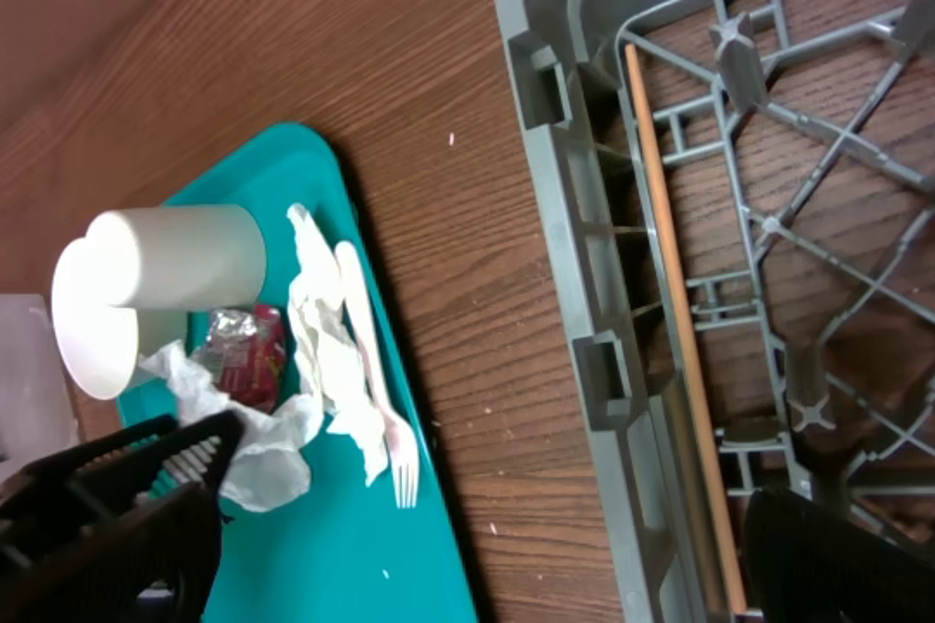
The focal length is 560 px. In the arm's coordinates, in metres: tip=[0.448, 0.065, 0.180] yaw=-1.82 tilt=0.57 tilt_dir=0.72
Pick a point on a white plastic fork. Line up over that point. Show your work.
White plastic fork: pixel (400, 438)
Spot straight below the gripper: (626, 385)
Offset right in the picture ~ -0.144 m
Offset up in the picture ~ -0.066 m
Picture right, in the arm's axes = (cos(yaw), sin(yaw)) = (cos(-1.82), sin(-1.82)) = (-0.247, -0.969)
Picture up, in the arm's axes = (-sin(yaw), cos(yaw)) = (0.969, -0.247)
Move = offset right * picture right + offset up * picture up = -0.144 * (-0.247, -0.969) + (-0.066) * (0.969, -0.247) = (-0.028, 0.156) m
Target = tip + move = (0.448, 0.065) + (-0.028, 0.156) = (0.420, 0.221) m
Distance to move = sqrt((-0.028)**2 + 0.156**2) = 0.158 m
Lined up already (within 0.02 m)? 0.158 >= 0.02, so no
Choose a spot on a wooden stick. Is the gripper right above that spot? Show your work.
Wooden stick: pixel (650, 147)
Spot straight below the gripper: (626, 385)
Offset right in the picture ~ -0.011 m (measured in the arm's xy plane; from this camera angle, the point appears right of the landing spot)
Offset up in the picture ~ 0.086 m
Picture right, in the arm's axes = (cos(yaw), sin(yaw)) = (cos(-1.82), sin(-1.82)) = (-0.247, -0.969)
Picture up, in the arm's axes = (-sin(yaw), cos(yaw)) = (0.969, -0.247)
Move = offset right * picture right + offset up * picture up = -0.011 * (-0.247, -0.969) + 0.086 * (0.969, -0.247) = (0.086, -0.011) m
Target = tip + move = (0.448, 0.065) + (0.086, -0.011) = (0.534, 0.054) m
Distance to move = sqrt(0.086**2 + (-0.011)**2) = 0.087 m
Lined up (within 0.02 m)? 0.087 >= 0.02, so no
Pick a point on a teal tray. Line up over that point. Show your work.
Teal tray: pixel (338, 559)
Spot straight below the gripper: (626, 385)
Offset right in the picture ~ -0.205 m
Offset up in the picture ~ -0.164 m
Picture right, in the arm's axes = (cos(yaw), sin(yaw)) = (cos(-1.82), sin(-1.82)) = (-0.247, -0.969)
Picture up, in the arm's axes = (-sin(yaw), cos(yaw)) = (0.969, -0.247)
Move = offset right * picture right + offset up * picture up = -0.205 * (-0.247, -0.969) + (-0.164) * (0.969, -0.247) = (-0.108, 0.239) m
Target = tip + move = (0.448, 0.065) + (-0.108, 0.239) = (0.340, 0.304) m
Distance to move = sqrt((-0.108)**2 + 0.239**2) = 0.262 m
Lined up already (within 0.02 m)? 0.262 >= 0.02, so no
